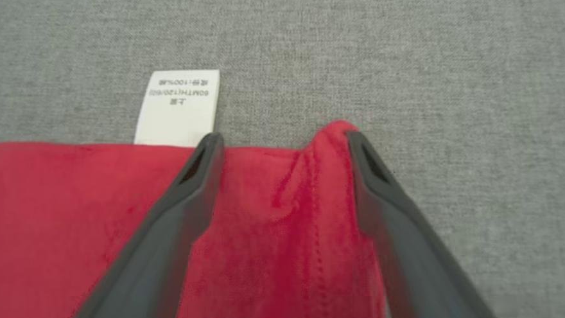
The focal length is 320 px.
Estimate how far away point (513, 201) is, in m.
0.106
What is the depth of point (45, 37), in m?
0.130
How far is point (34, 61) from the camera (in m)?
0.126
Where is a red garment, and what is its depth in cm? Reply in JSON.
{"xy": [0, 221], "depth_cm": 10.2}
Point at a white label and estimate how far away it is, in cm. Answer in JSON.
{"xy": [177, 114], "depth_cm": 11.6}
